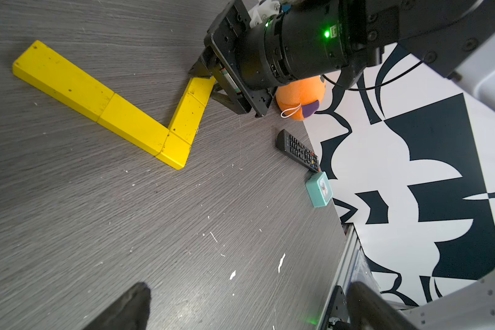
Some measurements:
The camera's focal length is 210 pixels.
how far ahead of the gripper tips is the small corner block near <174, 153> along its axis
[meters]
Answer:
0.160 meters
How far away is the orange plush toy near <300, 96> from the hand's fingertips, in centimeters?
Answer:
35.4 centimeters
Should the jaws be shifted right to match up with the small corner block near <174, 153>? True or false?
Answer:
false
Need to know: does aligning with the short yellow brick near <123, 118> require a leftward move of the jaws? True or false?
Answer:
true
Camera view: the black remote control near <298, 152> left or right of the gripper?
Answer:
right
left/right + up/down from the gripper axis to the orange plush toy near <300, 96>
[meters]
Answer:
right by 0.101 meters / up by 0.041 meters
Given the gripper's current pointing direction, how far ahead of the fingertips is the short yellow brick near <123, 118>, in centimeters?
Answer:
14.3 centimeters
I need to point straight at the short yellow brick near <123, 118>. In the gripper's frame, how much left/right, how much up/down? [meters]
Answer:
left by 0.119 meters / up by 0.045 meters
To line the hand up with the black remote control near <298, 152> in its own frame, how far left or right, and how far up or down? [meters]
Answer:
right by 0.114 meters / down by 0.065 meters
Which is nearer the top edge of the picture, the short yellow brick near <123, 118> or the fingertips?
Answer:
the short yellow brick near <123, 118>
